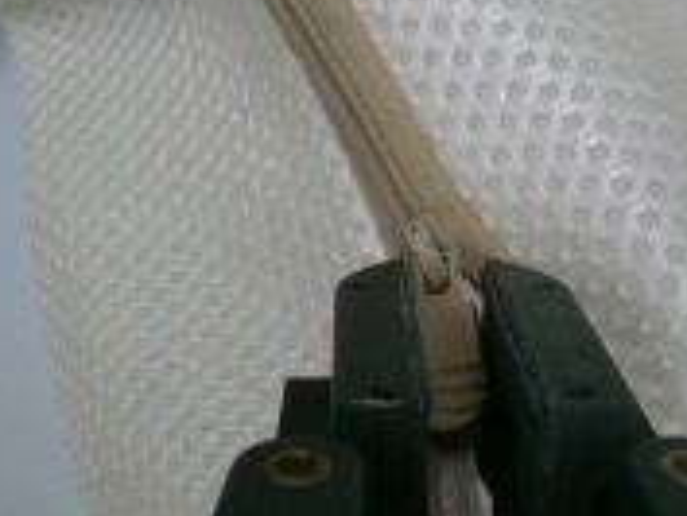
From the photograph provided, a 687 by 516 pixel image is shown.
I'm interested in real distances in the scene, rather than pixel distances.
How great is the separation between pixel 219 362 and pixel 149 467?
0.022 m

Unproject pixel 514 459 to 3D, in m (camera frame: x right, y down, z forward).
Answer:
(0.016, 0.019, 0.080)

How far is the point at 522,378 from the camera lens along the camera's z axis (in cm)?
7.8

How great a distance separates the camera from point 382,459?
2.92 inches

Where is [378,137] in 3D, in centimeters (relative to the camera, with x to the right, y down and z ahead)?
(0.5, -1.5, 10.9)

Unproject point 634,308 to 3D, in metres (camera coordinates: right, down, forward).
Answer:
(0.038, 0.007, 0.109)

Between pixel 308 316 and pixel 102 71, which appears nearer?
pixel 308 316

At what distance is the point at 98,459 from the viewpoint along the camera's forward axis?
0.149 m

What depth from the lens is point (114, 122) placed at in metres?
0.160

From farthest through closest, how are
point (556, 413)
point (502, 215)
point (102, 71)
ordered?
point (102, 71)
point (502, 215)
point (556, 413)

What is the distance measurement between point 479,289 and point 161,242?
0.071 m

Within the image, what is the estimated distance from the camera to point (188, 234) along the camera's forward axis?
146mm

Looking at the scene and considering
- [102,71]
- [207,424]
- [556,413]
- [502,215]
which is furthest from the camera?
[102,71]

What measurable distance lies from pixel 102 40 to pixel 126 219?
0.038m

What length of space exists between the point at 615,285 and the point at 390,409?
0.161ft

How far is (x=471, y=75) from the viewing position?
119 millimetres

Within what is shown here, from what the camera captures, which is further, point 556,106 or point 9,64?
point 9,64

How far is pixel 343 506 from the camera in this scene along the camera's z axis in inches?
2.51

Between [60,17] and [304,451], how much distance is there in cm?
13.1

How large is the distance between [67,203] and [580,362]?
0.111 metres

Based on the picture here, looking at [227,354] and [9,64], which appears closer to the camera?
[227,354]

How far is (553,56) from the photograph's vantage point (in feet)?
0.412

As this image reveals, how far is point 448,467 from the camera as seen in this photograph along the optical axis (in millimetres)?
95
